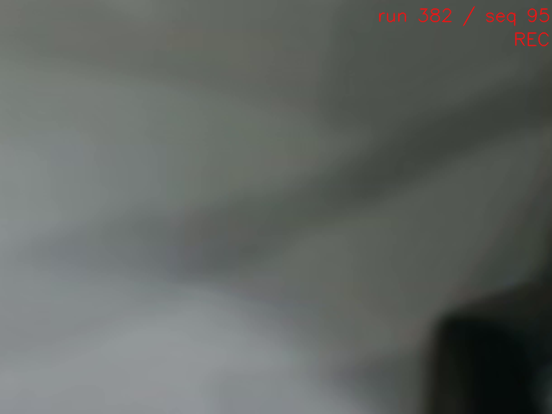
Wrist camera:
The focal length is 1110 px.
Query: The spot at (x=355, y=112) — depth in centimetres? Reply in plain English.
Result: In camera coordinates, the spot at (x=355, y=112) has a depth of 11.4 centimeters.
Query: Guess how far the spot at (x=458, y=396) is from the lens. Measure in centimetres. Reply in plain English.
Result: Measured from the camera, the spot at (x=458, y=396) is 11.3 centimeters away.
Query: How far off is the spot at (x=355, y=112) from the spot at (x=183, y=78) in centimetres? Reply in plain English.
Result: A string stretched from the spot at (x=183, y=78) to the spot at (x=355, y=112) would measure 1.8 centimeters.
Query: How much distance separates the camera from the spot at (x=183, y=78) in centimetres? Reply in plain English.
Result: Relative to the camera, the spot at (x=183, y=78) sits at a depth of 11.2 centimeters.
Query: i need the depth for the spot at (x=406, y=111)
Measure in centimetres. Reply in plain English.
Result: The spot at (x=406, y=111) has a depth from the camera of 11.5 centimeters.
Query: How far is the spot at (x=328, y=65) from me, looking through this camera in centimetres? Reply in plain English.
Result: The estimated depth of the spot at (x=328, y=65) from the camera is 11.2 centimeters.
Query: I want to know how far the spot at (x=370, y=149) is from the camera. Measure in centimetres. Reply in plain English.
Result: The depth of the spot at (x=370, y=149) is 11.6 centimeters.
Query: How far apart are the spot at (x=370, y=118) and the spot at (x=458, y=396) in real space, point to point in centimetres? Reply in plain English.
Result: Measured in 3D, the distance from the spot at (x=370, y=118) to the spot at (x=458, y=396) is 2.9 centimeters.
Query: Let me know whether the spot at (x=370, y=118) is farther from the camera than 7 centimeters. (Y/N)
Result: Y
